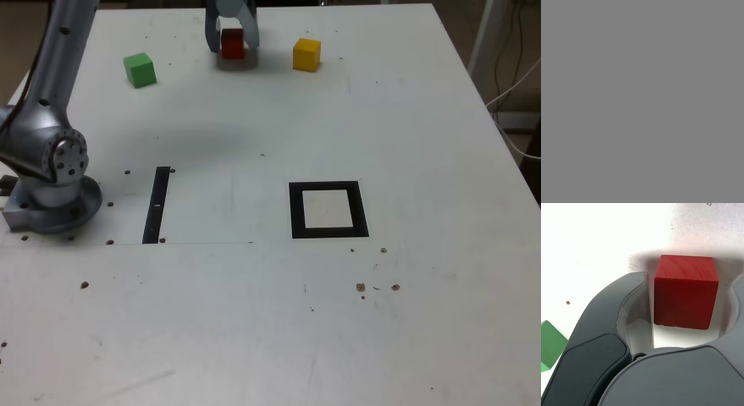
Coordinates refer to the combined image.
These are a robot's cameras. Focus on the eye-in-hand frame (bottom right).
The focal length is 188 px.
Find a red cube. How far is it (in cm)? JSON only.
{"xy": [684, 298], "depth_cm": 12.1}
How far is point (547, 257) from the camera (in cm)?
17.2
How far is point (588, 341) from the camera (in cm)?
7.3
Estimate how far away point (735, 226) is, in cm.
13.1
